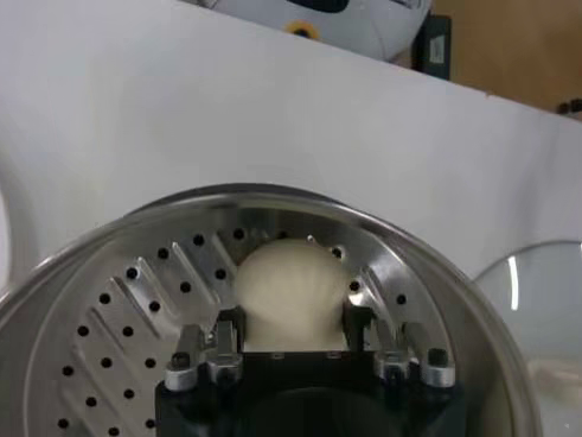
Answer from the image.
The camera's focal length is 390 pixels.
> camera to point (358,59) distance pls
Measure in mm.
385 millimetres
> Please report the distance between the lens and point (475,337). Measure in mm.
221 millimetres
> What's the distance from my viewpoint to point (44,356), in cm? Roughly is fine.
23 centimetres
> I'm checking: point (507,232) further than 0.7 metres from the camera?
No
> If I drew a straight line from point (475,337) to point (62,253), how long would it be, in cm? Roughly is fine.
21 centimetres
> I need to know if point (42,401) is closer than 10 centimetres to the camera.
No
